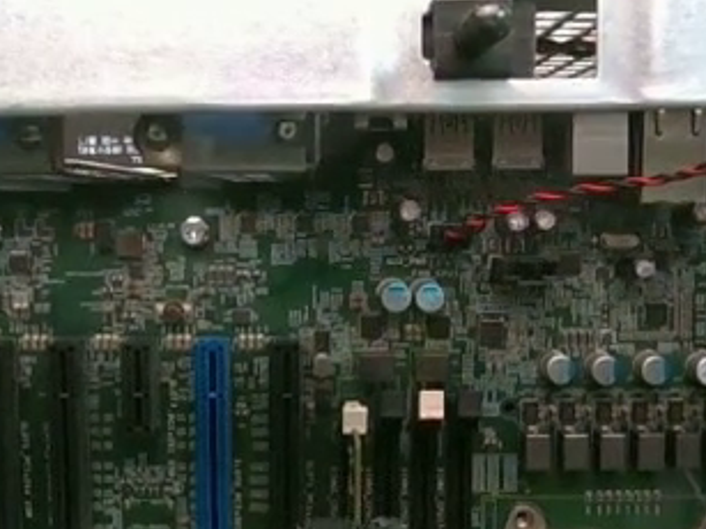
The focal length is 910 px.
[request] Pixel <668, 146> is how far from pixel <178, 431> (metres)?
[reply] From pixel <178, 431> to pixel <668, 146> it is 0.152 m.
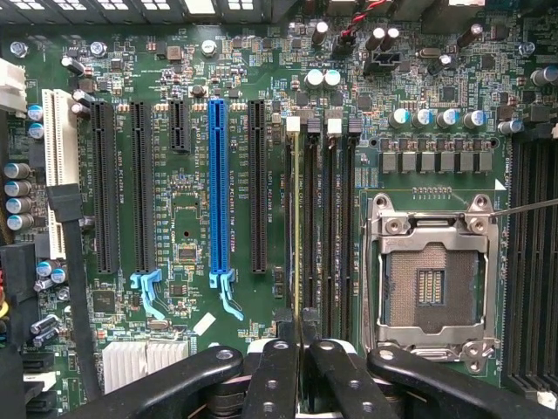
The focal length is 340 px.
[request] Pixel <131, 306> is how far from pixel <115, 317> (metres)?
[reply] From pixel <115, 317> to pixel <131, 306> it is 0.011 m.
